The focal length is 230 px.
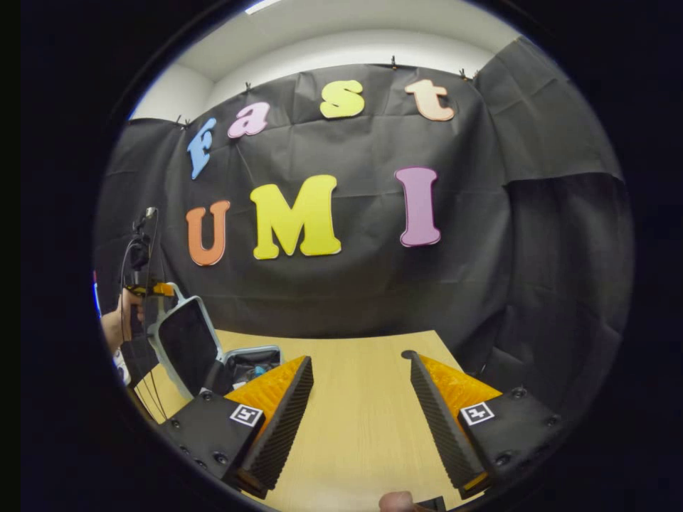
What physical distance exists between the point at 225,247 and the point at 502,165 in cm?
137.1

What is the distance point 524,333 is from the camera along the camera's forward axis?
0.724 meters

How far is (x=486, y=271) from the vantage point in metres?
0.792

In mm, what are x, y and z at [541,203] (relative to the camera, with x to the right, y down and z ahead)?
(828, -259, 631)

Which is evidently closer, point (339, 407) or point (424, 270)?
point (339, 407)

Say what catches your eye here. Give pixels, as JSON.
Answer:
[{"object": "light wooden table", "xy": [362, 434]}]

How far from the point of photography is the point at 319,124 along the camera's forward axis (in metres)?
0.798

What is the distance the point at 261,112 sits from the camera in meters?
0.843

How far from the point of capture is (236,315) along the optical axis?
3.132 ft

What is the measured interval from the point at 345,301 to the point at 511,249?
2.581 feet

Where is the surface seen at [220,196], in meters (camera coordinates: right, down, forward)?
(-0.591, -0.322, 0.934)

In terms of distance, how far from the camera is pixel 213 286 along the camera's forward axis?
0.977 metres

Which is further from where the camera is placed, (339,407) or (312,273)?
(312,273)

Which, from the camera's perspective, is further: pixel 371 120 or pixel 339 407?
pixel 371 120

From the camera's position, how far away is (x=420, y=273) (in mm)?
806

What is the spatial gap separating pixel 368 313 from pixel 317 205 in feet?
1.664

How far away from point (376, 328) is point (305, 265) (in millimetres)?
402

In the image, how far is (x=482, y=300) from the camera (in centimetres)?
80.3
